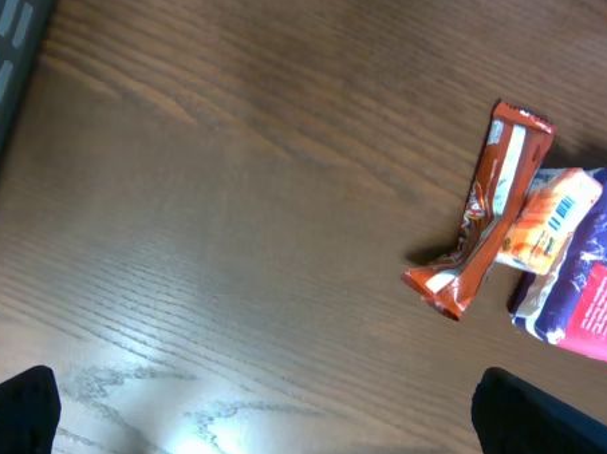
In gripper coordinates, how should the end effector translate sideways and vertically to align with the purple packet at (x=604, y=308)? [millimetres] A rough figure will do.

right: 236, down: 103

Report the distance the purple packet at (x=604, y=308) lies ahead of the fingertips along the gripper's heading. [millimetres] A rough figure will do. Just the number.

176

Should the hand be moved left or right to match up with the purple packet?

right

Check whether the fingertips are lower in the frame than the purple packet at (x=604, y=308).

yes

